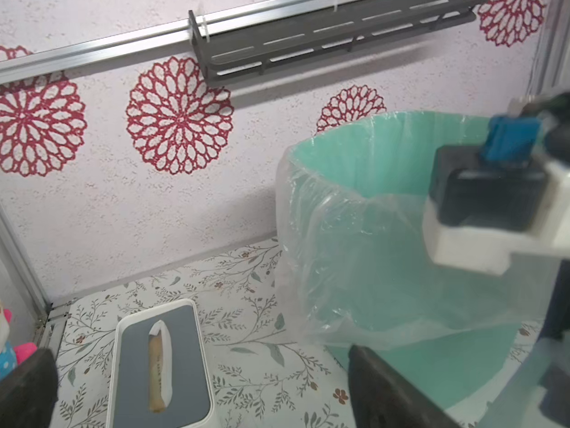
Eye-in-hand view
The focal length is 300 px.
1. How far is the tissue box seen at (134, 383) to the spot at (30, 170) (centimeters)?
38.3
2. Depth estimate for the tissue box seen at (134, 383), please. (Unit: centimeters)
35.4
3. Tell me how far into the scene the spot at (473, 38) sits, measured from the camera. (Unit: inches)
29.0
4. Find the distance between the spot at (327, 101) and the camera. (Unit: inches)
25.5
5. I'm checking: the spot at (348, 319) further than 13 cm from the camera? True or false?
true
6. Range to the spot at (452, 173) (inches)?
5.4
